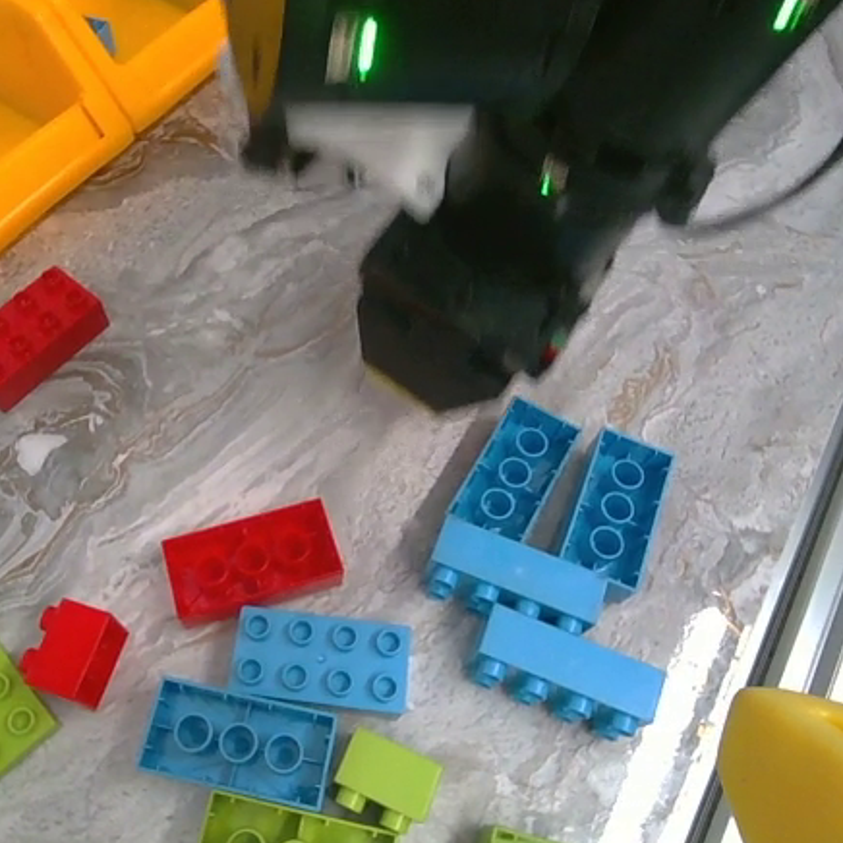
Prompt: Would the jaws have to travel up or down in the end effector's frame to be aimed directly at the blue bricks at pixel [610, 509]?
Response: It's down in the gripper's frame.

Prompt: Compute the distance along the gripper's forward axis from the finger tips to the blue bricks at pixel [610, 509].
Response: Approximately 200 millimeters.

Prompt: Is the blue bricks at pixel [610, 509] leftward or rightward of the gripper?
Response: I'd say right.

